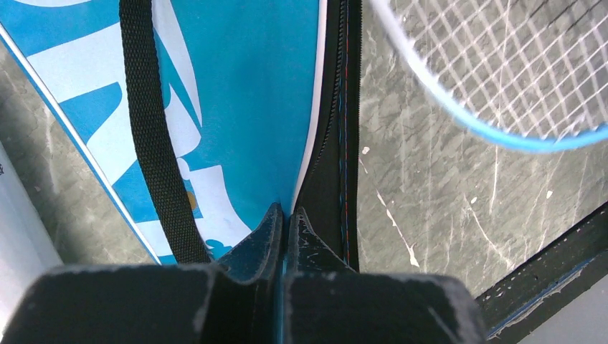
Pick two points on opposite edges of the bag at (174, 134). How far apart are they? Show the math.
True size ≈ 20.2 cm
Opposite edges: (69, 134), (358, 134)
Apparent size = 358 - 69 = 289 px
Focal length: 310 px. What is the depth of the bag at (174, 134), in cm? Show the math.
Distance from the camera = focal length × true size / apparent size = 310 × 20.2 / 289 = 21.7 cm
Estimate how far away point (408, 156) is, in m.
0.278
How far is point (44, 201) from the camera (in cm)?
20.8
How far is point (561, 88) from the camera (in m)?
0.301
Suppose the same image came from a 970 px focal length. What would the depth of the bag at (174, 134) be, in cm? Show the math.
Distance from the camera = focal length × true size / apparent size = 970 × 20.2 / 289 = 67.8 cm
